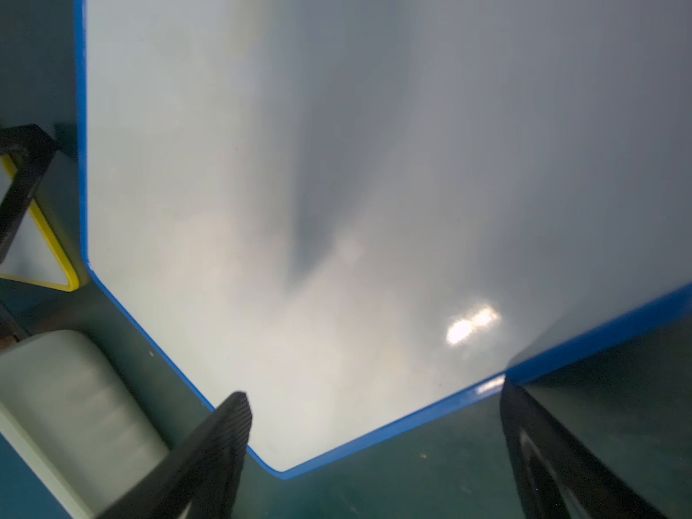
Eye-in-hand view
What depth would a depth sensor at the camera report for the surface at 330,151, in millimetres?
100 millimeters

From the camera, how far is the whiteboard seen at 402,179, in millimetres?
91 millimeters

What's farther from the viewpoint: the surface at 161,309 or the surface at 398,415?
The surface at 161,309

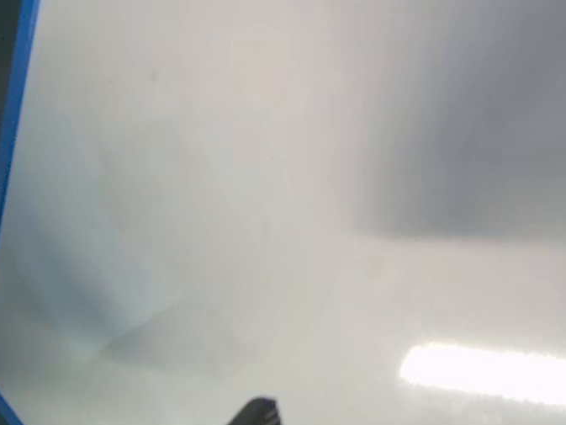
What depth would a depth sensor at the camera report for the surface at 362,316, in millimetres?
137 millimeters

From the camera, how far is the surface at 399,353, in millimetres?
133 millimeters

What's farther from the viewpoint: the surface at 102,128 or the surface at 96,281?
The surface at 96,281

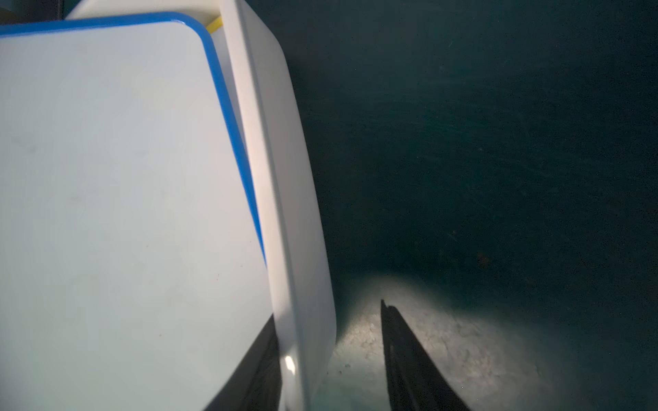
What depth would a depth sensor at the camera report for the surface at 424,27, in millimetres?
133 millimeters

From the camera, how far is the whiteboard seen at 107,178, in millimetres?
137 millimeters

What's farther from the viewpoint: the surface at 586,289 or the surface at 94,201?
The surface at 94,201

